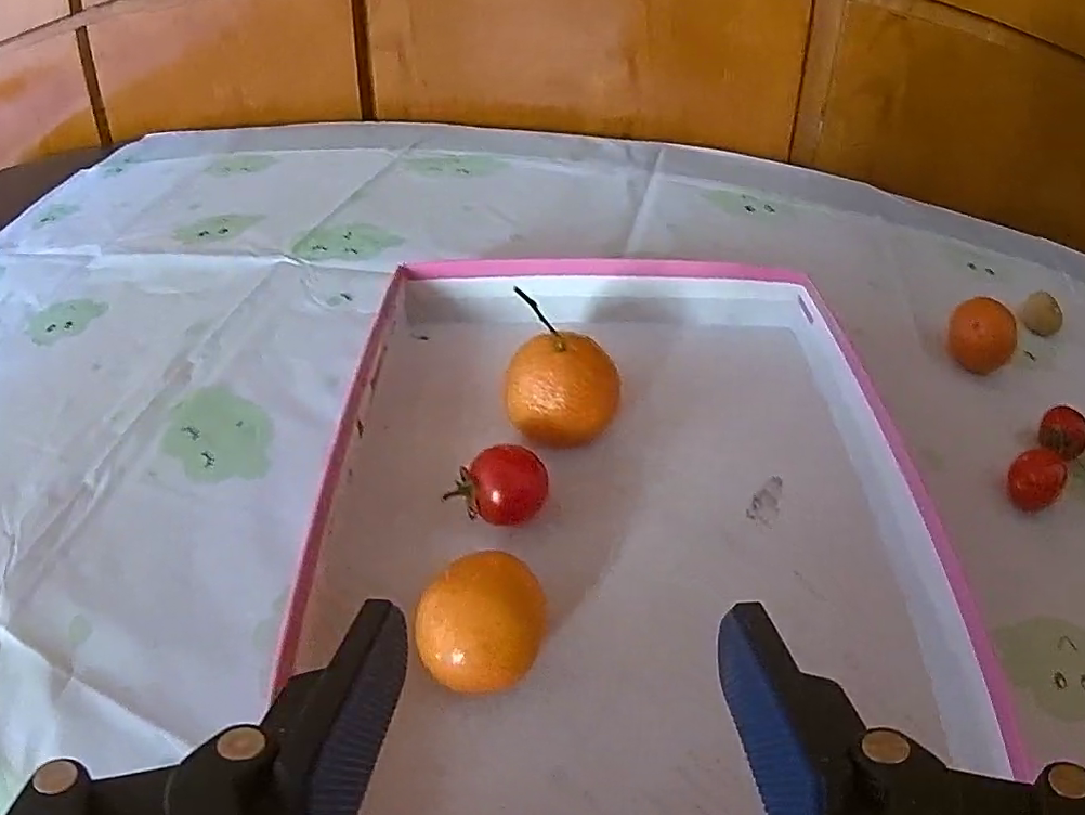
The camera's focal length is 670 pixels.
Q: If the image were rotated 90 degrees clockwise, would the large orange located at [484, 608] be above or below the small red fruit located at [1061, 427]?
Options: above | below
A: above
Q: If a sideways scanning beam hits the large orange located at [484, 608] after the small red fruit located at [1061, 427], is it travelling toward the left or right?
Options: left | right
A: left
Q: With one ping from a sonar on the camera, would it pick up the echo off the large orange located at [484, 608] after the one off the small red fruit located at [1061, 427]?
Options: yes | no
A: no
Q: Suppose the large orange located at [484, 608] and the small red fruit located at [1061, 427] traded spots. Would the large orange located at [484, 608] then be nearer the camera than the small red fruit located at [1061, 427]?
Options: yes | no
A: no
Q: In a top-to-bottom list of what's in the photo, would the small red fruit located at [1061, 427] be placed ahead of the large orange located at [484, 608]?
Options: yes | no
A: yes
